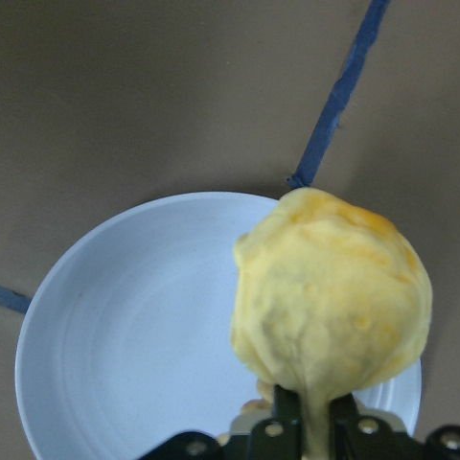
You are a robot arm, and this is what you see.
Does the ray from the fingers go within 4.8 centimetres of the plate at (126,363)? Reply YES or NO. Answer: NO
How much more must the gripper move forward for its fingers to be level with the plate at (126,363)? Spell it out. Answer: nine centimetres
